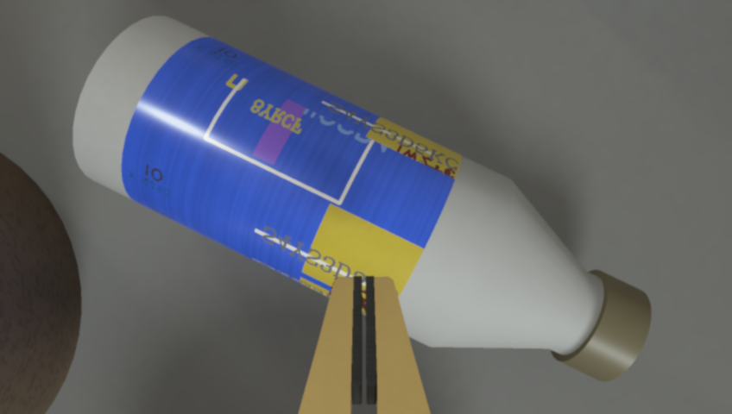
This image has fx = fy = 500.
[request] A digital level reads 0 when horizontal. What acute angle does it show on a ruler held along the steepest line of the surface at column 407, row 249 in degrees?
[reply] 5
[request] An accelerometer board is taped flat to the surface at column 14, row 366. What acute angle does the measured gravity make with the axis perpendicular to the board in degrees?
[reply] 77
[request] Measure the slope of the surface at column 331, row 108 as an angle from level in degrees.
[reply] 52
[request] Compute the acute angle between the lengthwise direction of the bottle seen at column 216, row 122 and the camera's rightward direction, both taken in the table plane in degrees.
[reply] 26
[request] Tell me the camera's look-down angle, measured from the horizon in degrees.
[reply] 87
